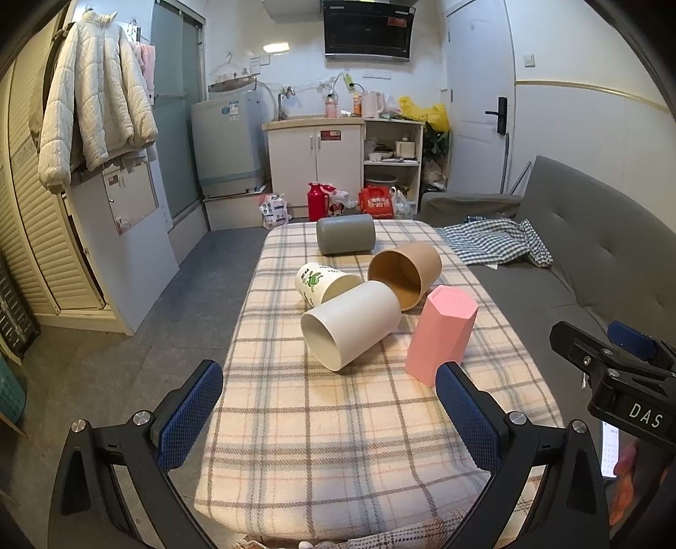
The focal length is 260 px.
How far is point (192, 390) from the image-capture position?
0.261 ft

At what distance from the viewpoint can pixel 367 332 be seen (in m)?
0.269

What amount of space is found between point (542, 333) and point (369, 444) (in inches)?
26.07

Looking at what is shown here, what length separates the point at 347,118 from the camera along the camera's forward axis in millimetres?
1614

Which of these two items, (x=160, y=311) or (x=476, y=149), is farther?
(x=476, y=149)

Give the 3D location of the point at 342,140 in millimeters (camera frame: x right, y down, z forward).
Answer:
(101, -1124, 1718)

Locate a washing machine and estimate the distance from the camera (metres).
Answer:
(228,144), 1.595 metres

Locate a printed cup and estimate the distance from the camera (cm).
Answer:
(323, 283), 31.4 cm

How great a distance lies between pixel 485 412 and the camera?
2.63 inches

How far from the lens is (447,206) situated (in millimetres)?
1065

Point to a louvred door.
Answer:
(38, 254)

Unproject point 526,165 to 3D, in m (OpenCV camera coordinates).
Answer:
(1.081, -0.681, 0.991)

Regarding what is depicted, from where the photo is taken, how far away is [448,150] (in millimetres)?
1899

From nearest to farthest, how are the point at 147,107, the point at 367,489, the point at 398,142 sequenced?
the point at 367,489, the point at 147,107, the point at 398,142

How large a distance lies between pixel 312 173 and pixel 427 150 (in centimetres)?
99.9

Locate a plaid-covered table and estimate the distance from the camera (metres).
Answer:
[338, 422], 0.231 metres

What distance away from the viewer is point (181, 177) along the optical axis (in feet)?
5.057

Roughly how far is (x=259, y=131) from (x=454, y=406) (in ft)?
7.153

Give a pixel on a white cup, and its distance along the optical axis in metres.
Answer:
(351,330), 0.257 metres

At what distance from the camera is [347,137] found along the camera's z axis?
5.583 ft

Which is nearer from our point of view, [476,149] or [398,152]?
[476,149]

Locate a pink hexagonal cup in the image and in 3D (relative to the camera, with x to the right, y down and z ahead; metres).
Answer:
[442, 340], at (0.107, 0.048, 0.227)

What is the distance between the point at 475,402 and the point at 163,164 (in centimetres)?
186.6
